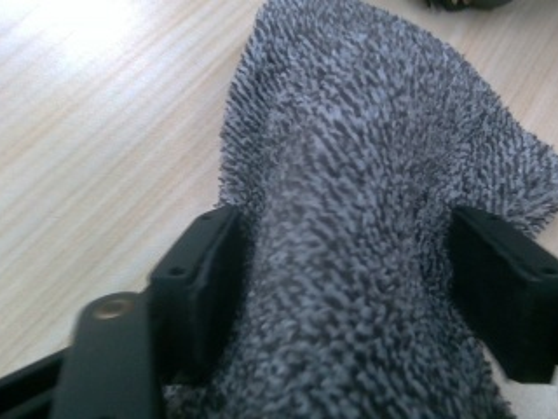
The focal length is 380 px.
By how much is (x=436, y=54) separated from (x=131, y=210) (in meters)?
0.103

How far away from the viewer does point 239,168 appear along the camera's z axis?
103mm

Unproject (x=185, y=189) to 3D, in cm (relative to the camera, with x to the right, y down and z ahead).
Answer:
(-3.0, -0.6, 12.5)

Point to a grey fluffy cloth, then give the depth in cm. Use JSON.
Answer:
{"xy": [358, 131], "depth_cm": 8.3}

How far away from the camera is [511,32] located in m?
0.143

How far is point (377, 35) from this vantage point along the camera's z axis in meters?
0.101

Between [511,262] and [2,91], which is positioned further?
[2,91]

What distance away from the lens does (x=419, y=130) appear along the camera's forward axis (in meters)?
0.091

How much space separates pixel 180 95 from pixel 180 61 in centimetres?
1.6

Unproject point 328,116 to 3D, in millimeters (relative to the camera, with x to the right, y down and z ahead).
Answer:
(11, -21, 86)

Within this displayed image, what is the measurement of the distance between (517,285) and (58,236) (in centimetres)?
12.4

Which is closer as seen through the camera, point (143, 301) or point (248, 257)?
point (143, 301)

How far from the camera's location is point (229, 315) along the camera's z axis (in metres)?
0.082

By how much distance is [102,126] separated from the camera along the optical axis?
0.448 ft

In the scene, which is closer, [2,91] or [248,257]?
[248,257]

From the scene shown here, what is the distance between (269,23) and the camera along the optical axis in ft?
0.374

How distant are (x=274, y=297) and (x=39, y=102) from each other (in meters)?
0.126

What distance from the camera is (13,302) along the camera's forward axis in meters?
0.114
